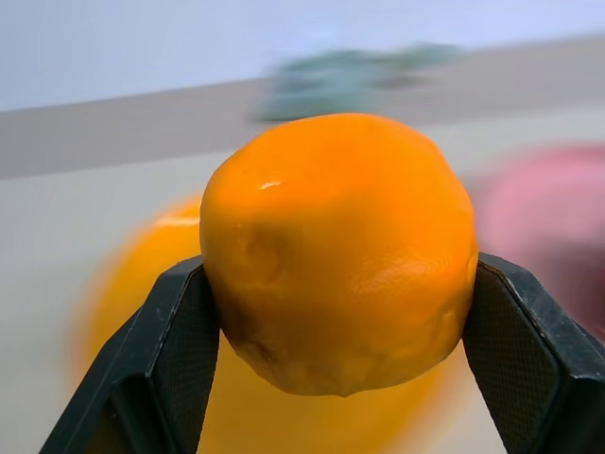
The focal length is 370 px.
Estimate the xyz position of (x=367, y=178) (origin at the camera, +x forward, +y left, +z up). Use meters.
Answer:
(0.072, -0.013, 0.010)

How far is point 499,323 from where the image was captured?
71 millimetres

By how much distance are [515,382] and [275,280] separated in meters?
0.05

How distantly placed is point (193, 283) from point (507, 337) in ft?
0.20

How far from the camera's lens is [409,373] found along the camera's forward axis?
7.8 cm

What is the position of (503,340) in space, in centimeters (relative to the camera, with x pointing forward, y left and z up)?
(7.0, -3.8, -2.1)

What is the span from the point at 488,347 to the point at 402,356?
1.8cm

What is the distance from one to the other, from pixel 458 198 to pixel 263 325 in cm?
4.9

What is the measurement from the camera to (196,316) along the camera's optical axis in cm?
7.6

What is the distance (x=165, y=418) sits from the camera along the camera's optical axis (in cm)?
6.1

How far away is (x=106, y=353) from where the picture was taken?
0.06 meters

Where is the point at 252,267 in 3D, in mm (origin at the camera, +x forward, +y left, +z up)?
(72, 9, -7)

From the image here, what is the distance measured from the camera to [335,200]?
0.07 metres

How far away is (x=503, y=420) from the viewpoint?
0.235 feet

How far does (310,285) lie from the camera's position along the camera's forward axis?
0.223 feet

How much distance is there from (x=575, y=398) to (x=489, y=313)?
2.0 cm

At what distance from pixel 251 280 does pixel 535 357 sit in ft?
0.17

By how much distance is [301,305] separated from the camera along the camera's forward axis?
0.225 ft
